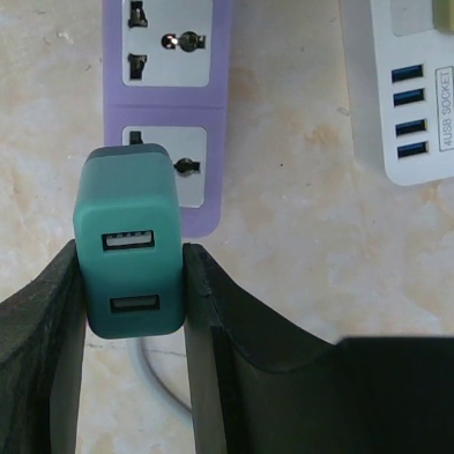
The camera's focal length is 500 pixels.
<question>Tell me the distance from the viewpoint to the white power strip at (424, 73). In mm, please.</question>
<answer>192 millimetres</answer>
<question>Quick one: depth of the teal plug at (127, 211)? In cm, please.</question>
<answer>11.5 centimetres</answer>
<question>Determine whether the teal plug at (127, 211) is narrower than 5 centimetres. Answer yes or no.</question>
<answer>yes</answer>
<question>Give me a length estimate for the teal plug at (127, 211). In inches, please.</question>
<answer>2.0 inches</answer>
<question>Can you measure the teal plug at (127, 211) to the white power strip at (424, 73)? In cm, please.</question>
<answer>14.3 centimetres</answer>
